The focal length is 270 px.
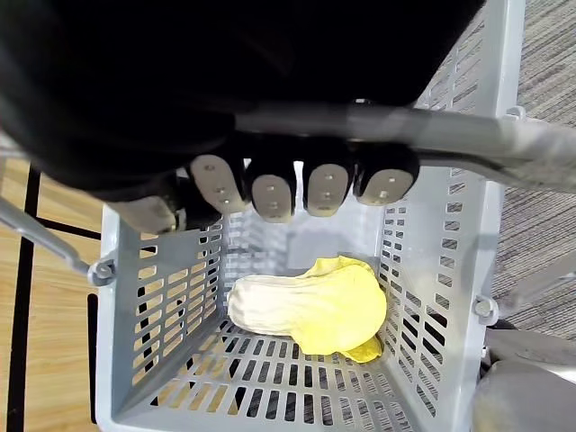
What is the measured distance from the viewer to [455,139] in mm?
66

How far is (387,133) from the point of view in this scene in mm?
66

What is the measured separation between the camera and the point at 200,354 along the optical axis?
26.6 cm

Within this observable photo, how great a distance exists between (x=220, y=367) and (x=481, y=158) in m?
0.261

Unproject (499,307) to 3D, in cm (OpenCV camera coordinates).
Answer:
(11.3, 4.2, 14.0)

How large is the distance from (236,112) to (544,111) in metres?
0.763

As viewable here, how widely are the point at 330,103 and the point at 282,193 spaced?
0.027m

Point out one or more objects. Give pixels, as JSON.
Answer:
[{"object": "yellow-white leafy vegetable", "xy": [310, 307]}]

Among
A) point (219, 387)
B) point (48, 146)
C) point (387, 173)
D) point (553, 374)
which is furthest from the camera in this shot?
point (219, 387)

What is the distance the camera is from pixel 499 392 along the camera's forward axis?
0.119 metres

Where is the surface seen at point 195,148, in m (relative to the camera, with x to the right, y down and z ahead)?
(-0.019, -0.018, 0.061)

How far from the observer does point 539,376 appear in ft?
0.386

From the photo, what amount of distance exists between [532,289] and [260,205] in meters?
0.161

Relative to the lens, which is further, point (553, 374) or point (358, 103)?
point (553, 374)

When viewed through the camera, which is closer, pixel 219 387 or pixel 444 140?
pixel 444 140

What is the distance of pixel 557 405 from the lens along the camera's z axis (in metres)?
0.105

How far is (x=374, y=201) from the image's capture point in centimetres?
8.5

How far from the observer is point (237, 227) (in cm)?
34.7
